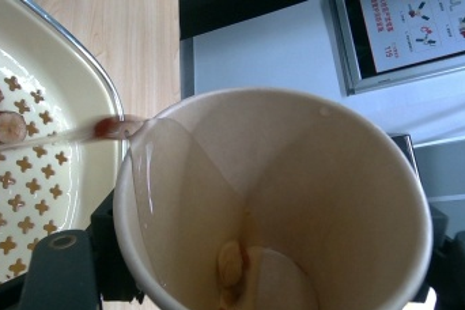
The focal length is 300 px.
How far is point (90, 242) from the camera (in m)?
0.07
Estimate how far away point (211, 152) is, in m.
0.10
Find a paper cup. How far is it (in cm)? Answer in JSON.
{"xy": [278, 211], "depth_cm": 13.0}
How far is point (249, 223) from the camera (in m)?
0.14
